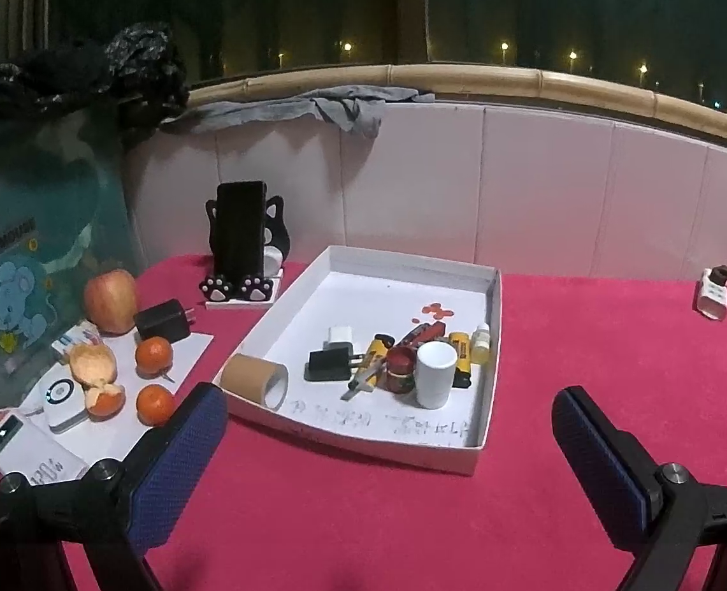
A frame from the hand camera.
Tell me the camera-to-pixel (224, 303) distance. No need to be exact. Approximately 20 inches
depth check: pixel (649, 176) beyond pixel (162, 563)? Yes
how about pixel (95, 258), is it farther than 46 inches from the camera No
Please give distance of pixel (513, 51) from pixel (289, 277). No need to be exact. Approximately 22 inches
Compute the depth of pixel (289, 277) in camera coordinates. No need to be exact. Approximately 23 inches
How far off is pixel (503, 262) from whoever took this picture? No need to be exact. Approximately 22 inches
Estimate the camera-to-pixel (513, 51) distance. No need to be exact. Approximately 23 inches
